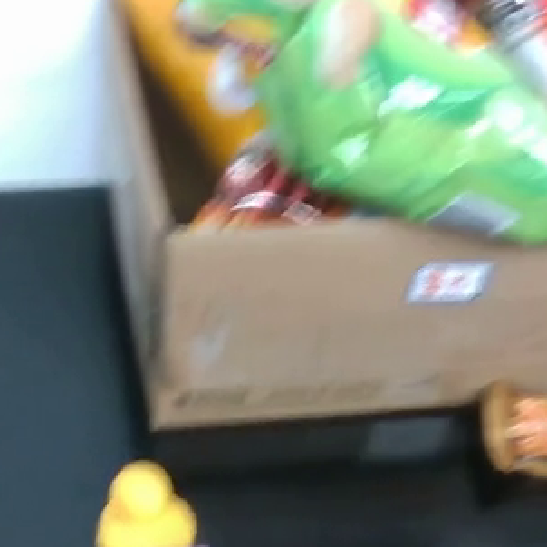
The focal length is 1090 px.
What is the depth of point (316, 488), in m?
0.584
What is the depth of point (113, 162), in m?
0.713
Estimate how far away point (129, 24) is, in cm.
62.2
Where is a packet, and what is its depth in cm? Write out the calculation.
Location: (408, 125)
Edges: (341, 198), (471, 49)
Size in pixels = √((471 - 341)² + (198 - 49)²) = 198 px
True size ≈ 8.0 cm
Depth = focal length × true size / size in pixels = 1090 × 8.0 / 198 = 44.0 cm
